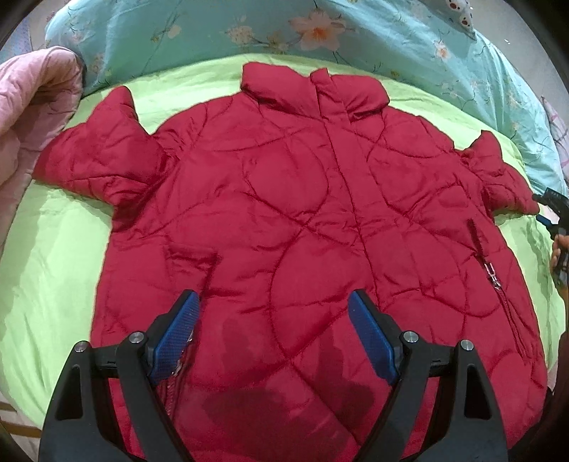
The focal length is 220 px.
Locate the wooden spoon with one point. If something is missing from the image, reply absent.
absent
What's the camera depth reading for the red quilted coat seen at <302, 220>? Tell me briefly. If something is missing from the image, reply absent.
18.8 centimetres or so.
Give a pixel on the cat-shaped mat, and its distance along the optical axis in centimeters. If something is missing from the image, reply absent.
absent
